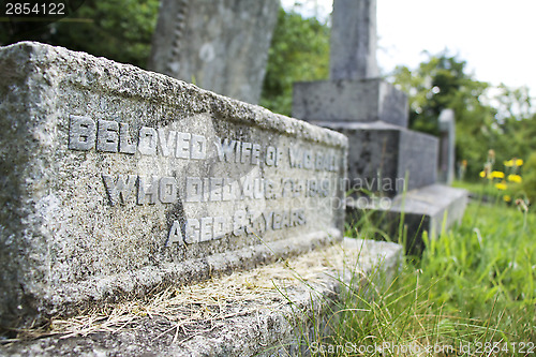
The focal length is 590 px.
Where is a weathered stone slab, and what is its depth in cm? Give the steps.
Location: (387, 157)
Edge pixels: (313, 122), (435, 170)
Size in pixels = sqrt((435 - 313)^2 + (170 - 122)^2) = 131 px
Actual size ≈ 71.5 cm
Depth = focal length * actual size / size in pixels = 590 * 71.5 / 131 = 322.0 cm
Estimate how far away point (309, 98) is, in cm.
353.5
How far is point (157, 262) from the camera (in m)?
1.86
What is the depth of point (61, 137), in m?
1.68
